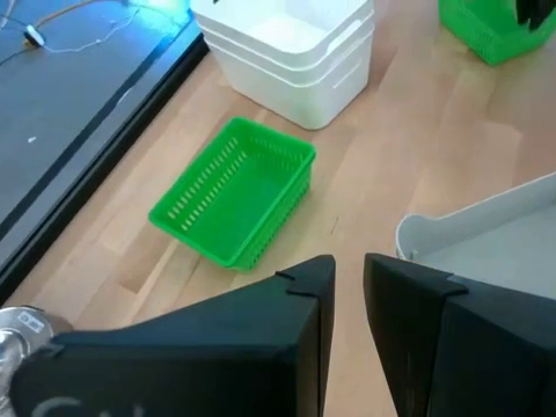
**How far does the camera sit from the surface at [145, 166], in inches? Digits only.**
20.5

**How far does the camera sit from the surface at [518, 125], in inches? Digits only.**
16.4

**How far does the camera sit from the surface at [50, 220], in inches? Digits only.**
18.9

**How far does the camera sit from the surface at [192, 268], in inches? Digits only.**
16.5

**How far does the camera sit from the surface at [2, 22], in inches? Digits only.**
100.2

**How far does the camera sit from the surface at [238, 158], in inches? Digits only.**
18.2

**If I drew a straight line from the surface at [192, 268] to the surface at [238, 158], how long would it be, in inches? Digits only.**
5.5

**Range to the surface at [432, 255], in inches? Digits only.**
14.0

